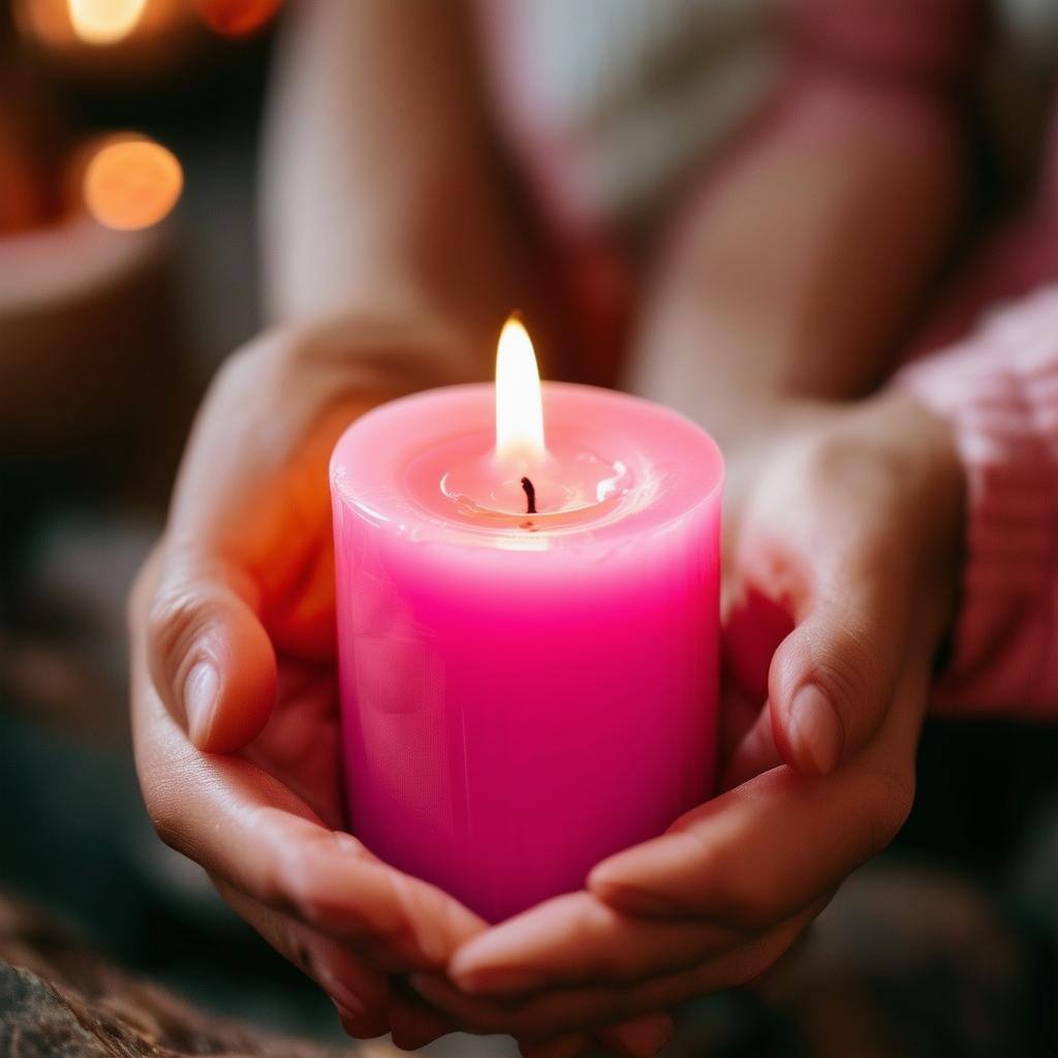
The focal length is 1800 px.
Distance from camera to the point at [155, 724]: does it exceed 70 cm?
no
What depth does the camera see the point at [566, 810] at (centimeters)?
31.8 cm
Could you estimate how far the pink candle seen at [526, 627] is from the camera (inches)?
12.1 in
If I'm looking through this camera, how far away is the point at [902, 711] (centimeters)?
34.5 cm
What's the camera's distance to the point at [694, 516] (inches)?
12.4 in
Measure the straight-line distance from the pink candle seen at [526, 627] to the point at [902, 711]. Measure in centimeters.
8.3 cm
